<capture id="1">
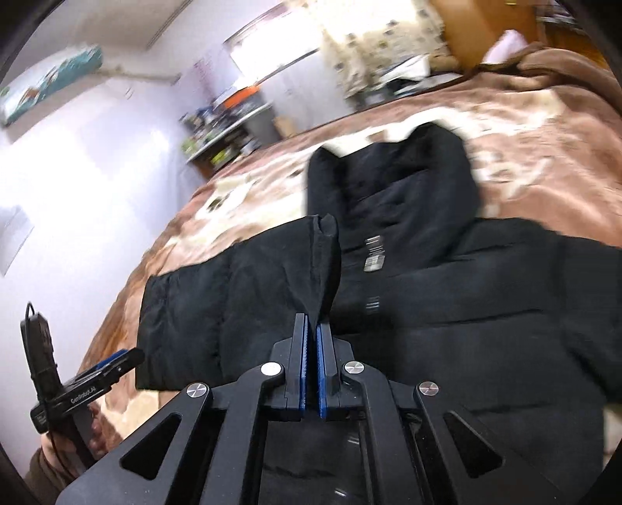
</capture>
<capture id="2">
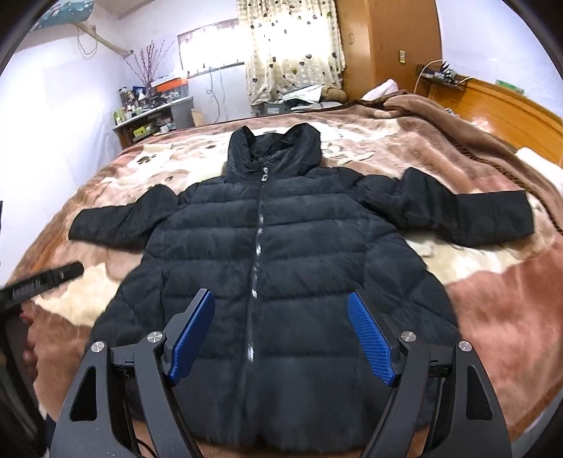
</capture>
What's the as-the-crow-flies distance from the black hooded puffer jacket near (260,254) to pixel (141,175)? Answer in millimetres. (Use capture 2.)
729 millimetres

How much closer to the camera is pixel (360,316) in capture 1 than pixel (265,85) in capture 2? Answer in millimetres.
1354 millimetres

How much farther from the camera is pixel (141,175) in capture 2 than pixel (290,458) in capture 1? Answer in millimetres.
578 millimetres

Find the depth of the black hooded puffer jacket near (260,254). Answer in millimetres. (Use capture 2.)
340 millimetres

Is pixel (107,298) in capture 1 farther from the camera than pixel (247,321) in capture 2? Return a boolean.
True

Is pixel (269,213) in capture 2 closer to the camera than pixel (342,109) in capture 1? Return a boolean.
True

